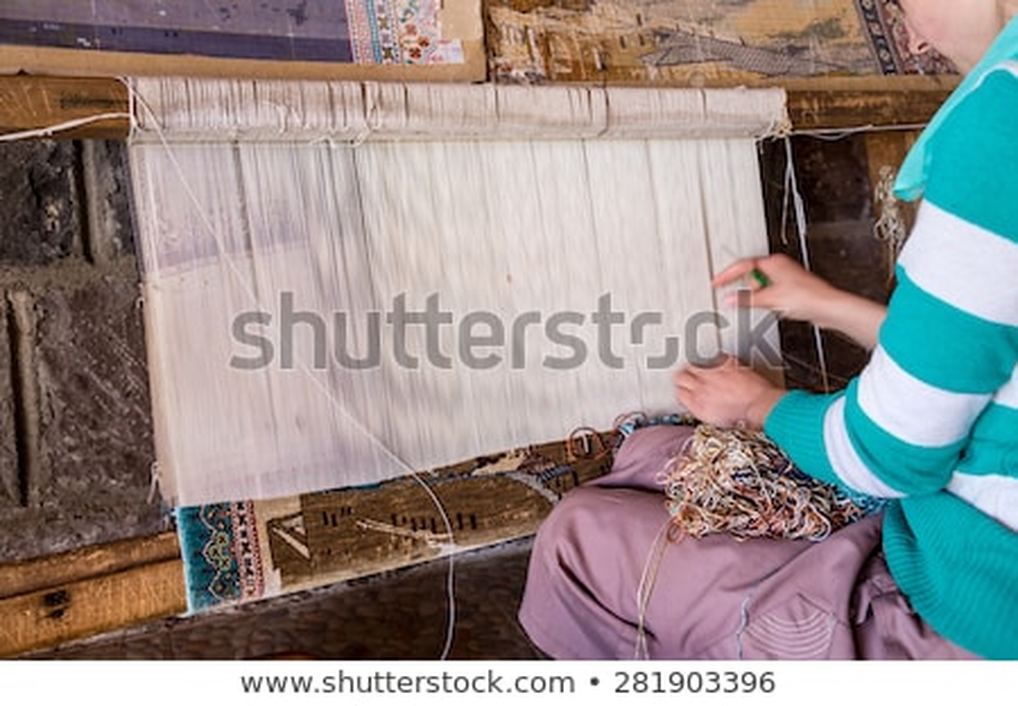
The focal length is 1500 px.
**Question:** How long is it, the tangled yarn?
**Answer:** About 0.27 meters.

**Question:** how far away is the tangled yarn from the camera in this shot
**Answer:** About 1.97 meters.

